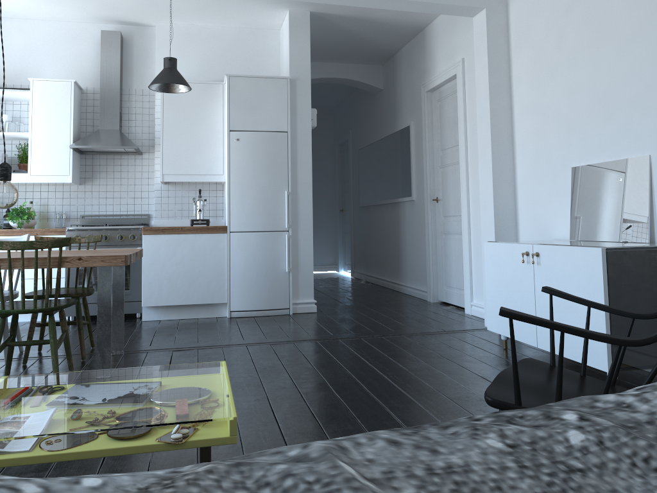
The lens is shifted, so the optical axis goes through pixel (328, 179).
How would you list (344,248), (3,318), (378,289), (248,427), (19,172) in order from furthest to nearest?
(344,248) → (378,289) → (19,172) → (3,318) → (248,427)

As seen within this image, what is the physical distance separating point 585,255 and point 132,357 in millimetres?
2924

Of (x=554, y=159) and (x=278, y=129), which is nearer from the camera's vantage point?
(x=554, y=159)

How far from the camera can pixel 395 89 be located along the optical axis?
7.45 m

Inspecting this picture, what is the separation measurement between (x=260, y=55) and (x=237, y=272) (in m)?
2.49

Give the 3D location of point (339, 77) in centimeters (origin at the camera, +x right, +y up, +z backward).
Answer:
(16, 141, -782)

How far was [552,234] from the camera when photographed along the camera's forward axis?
13.6 feet

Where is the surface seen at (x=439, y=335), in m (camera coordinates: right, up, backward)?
(0.86, -1.22, -4.40)

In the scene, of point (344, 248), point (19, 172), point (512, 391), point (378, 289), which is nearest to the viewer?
point (512, 391)

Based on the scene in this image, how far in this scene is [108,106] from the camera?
5.93m

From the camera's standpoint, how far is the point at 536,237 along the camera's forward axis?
434cm

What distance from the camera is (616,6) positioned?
3.51 meters

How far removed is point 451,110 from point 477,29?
1211mm

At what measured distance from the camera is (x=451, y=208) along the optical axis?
5920mm

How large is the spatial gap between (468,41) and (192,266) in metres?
3.41

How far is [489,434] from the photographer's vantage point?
0.66ft

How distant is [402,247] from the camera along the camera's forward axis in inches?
283

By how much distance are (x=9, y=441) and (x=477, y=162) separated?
4523mm

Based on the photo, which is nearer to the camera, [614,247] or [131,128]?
[614,247]

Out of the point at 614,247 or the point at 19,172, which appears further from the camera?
the point at 19,172

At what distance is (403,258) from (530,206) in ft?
9.52

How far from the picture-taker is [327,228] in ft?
35.0

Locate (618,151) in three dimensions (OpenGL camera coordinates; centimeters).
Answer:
(179, 17, -350)
